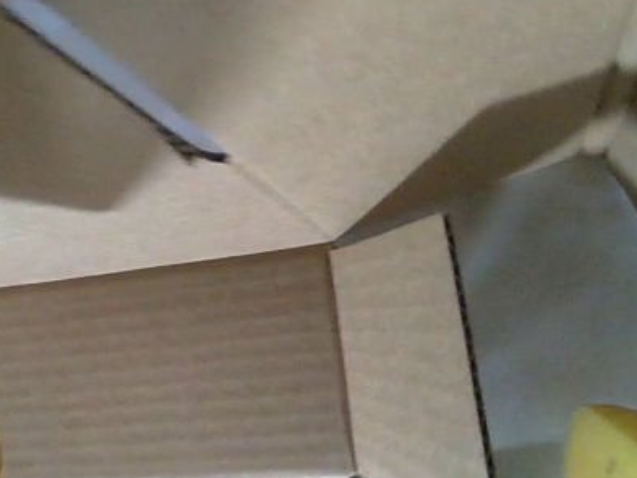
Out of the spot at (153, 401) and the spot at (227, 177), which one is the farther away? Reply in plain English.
The spot at (153, 401) is farther.

